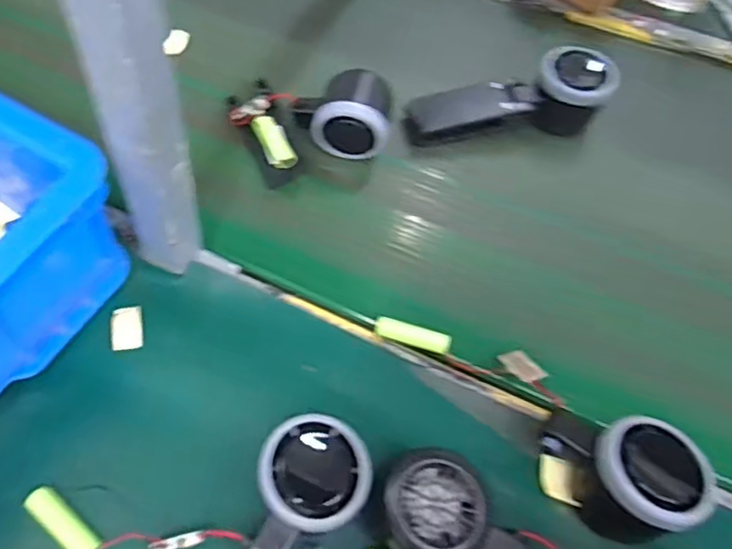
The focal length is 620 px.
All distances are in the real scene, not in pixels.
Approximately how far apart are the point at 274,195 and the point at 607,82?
287 mm

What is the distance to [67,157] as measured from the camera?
1.055ft

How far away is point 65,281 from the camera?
385mm

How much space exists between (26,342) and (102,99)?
0.578 feet

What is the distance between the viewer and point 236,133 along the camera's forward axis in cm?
51.4

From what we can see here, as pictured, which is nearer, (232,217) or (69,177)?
(69,177)

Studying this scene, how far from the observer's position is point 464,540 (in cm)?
34.1

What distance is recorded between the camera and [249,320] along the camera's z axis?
43.8 centimetres

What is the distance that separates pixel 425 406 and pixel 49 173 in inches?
10.85

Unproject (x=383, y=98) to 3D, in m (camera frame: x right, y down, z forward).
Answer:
(0.012, -0.148, 0.518)

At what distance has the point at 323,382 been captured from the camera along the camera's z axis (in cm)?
43.0

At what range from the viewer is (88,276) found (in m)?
0.395

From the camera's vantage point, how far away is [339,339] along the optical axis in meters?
0.442

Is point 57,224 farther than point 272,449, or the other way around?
point 272,449

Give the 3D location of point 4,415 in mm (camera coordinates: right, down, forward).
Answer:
(-225, 88, 366)

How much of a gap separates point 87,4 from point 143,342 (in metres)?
0.240

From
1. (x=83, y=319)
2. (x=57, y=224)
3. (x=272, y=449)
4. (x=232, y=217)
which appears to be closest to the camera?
(x=57, y=224)

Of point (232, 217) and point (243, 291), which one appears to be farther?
point (232, 217)

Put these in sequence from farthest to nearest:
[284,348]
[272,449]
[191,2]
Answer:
[191,2], [284,348], [272,449]

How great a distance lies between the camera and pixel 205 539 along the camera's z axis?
1.187 feet

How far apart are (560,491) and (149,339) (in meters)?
0.275

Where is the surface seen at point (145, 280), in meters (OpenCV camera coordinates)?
(-0.158, 0.005, 0.427)

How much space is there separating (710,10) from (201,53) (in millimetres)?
503
